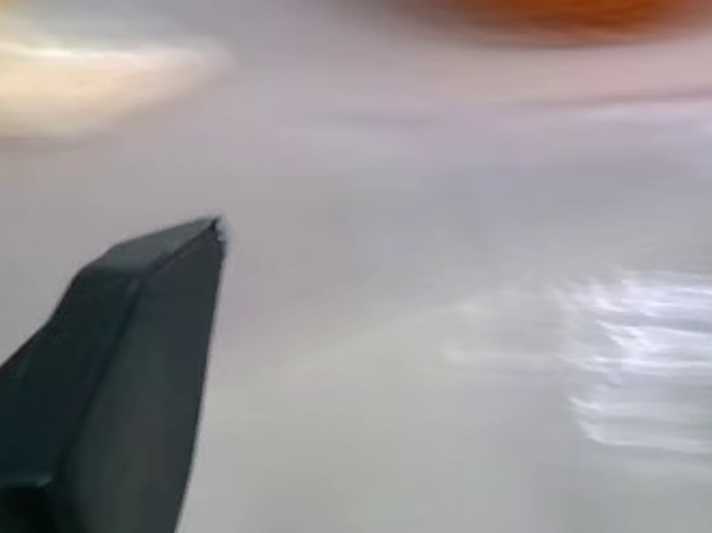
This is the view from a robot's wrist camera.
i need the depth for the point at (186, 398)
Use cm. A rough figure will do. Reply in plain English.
9 cm.
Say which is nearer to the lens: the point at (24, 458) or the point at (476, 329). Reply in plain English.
The point at (24, 458) sits closer.
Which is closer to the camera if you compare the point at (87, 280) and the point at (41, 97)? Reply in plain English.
The point at (87, 280) is nearer.
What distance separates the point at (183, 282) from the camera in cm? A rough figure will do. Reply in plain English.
The point at (183, 282) sits about 9 cm away.
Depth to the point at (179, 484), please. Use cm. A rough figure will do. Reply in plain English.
About 9 cm from the camera.
